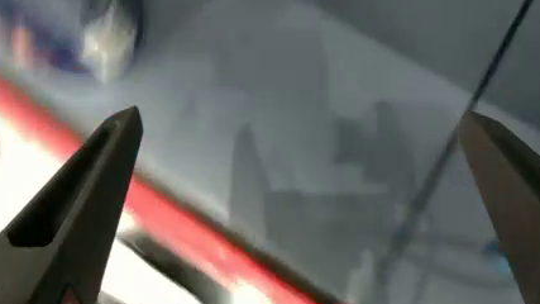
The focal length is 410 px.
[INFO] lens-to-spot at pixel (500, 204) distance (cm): 10
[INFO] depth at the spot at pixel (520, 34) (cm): 26
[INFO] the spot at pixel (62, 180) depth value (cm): 9
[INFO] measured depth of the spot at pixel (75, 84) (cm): 26
